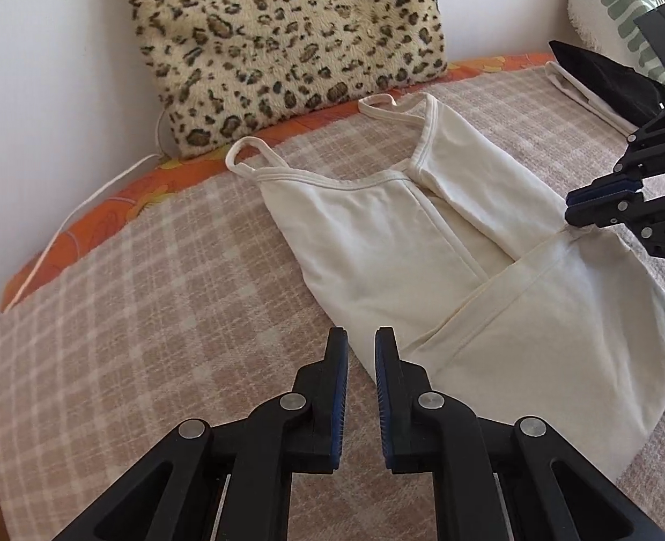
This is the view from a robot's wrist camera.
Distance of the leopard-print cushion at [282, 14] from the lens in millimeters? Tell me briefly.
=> The depth is 270 mm.
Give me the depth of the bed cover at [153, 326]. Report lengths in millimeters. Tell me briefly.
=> Around 210 mm.
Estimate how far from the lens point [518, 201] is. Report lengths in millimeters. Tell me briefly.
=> The depth is 211 mm.
